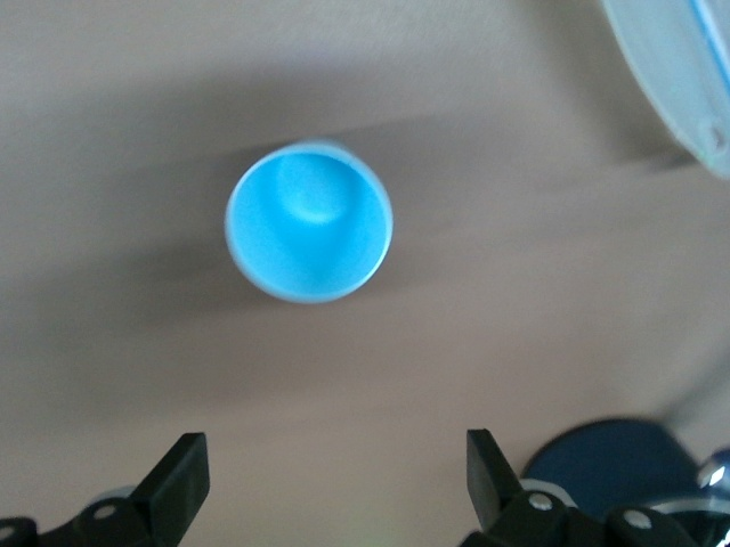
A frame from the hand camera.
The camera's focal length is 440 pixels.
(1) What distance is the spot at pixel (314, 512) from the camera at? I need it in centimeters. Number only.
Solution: 42.0
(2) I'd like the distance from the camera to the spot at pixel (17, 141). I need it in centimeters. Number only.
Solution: 25.5
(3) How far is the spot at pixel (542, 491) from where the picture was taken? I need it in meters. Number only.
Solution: 0.107
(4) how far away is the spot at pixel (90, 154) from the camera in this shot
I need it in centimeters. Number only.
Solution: 26.1
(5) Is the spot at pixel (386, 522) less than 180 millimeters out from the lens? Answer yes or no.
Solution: No.
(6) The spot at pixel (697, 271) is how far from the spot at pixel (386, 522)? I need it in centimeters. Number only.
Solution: 35.3
